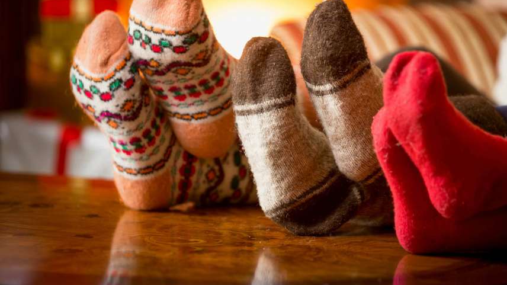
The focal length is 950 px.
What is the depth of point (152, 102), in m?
1.156
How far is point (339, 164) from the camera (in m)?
1.042
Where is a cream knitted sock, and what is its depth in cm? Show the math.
Location: (288, 147)
Edge pixels: (246, 45), (324, 233)
Apparent size = √((324 − 246)² + (233 − 45)²) = 204 px
True size ≈ 22.0 cm
Distance from the camera = focal length × true size / apparent size = 950 × 22.0 / 204 = 102.5 cm
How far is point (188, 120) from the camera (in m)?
1.151
